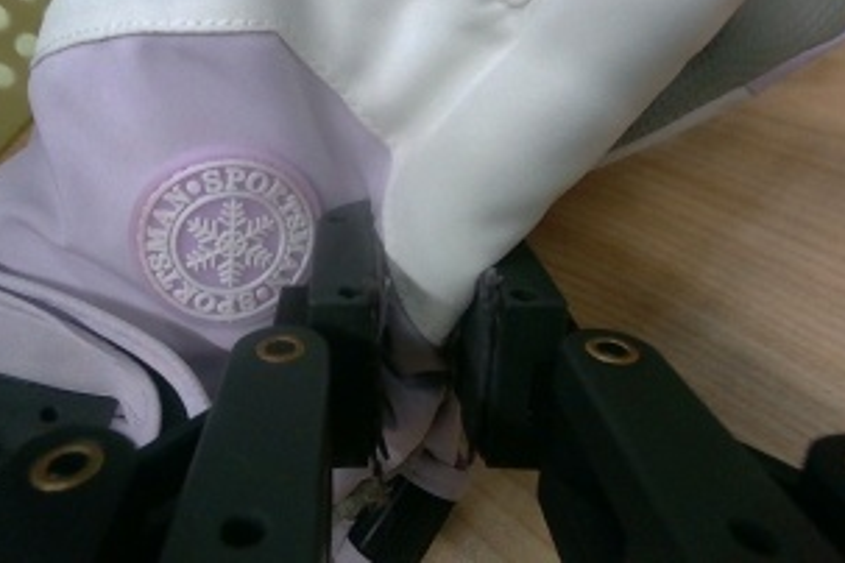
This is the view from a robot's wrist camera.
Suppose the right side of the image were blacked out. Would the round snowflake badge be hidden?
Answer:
no
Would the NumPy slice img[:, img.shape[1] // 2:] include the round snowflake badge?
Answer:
no
